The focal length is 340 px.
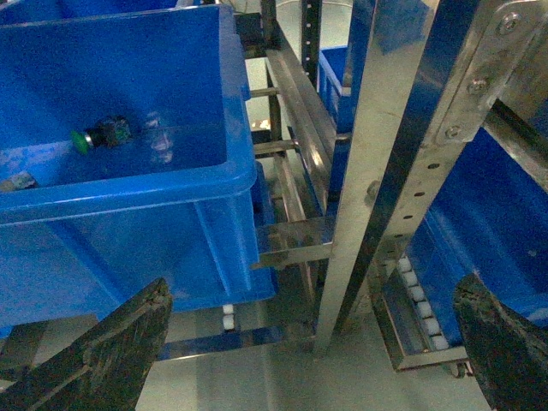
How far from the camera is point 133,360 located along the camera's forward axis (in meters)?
0.081

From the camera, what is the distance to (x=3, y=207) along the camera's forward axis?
0.193 meters

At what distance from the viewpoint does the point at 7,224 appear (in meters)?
0.199

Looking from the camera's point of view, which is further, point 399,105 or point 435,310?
point 435,310

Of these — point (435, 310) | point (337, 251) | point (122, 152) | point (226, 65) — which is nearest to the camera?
point (226, 65)

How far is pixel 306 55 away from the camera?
3.021 ft

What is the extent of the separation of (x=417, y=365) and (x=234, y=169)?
27.00 inches

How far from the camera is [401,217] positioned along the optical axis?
42.1cm

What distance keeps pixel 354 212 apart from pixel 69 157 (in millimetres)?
443

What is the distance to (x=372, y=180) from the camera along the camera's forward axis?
0.317 m

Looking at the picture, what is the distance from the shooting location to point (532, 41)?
0.819 ft

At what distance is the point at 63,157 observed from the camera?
20.75 inches

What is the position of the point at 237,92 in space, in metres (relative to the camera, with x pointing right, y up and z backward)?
(-0.035, 0.098, -0.278)

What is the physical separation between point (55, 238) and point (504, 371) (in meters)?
0.251

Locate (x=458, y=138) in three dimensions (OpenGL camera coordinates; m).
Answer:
(0.168, 0.071, -0.321)

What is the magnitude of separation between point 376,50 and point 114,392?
0.730ft

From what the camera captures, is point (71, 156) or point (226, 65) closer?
point (226, 65)

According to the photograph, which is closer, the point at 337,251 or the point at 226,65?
the point at 226,65

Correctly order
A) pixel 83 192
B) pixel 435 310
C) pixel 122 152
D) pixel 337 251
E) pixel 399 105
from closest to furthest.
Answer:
pixel 83 192 < pixel 399 105 < pixel 337 251 < pixel 122 152 < pixel 435 310

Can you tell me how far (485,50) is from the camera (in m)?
0.250

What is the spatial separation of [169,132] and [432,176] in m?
0.399

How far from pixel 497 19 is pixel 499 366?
24.6cm

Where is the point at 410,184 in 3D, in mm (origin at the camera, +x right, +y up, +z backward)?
(141, 31, -372)
